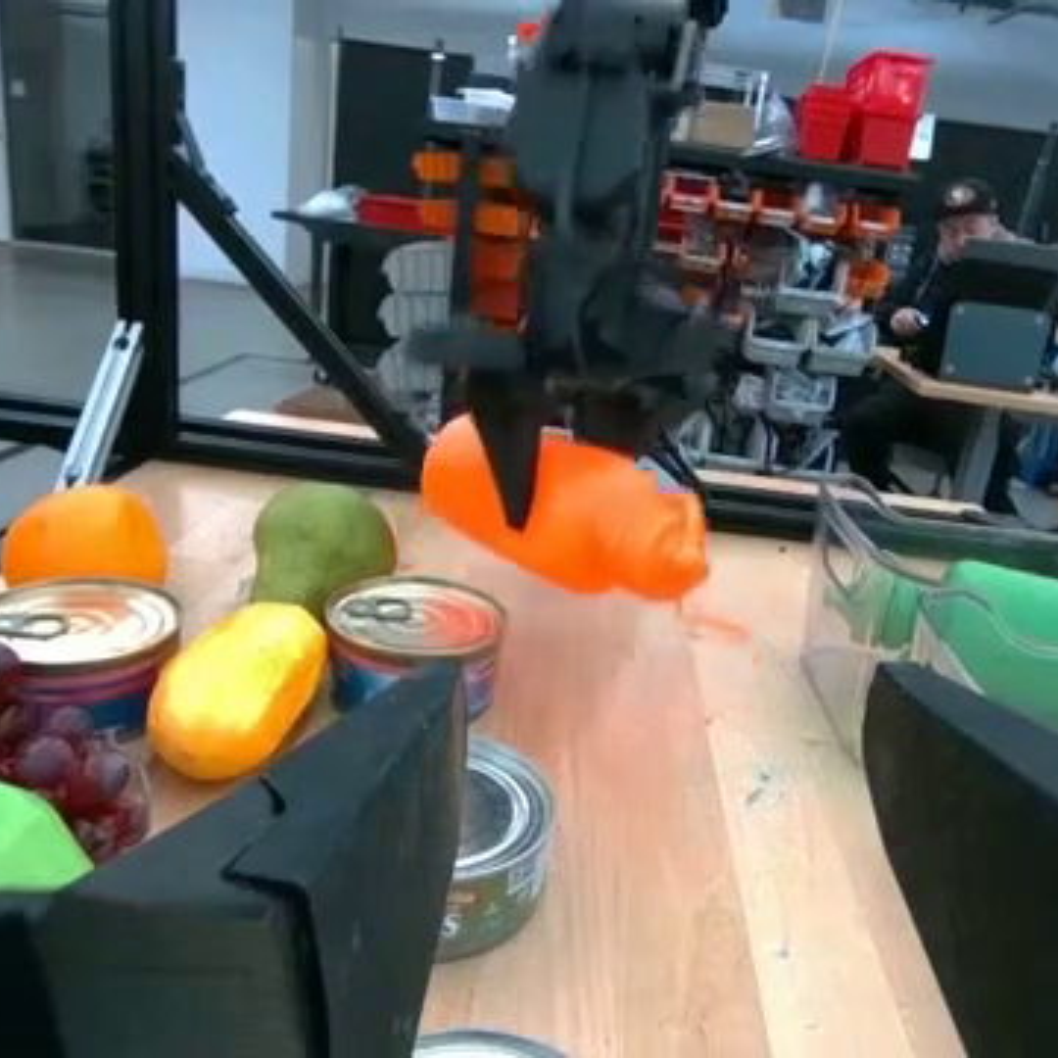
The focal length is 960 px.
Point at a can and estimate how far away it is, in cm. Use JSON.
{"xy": [404, 621], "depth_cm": 44.3}
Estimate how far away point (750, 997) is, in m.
0.311
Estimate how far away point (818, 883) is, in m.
0.371
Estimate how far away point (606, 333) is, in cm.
44.0
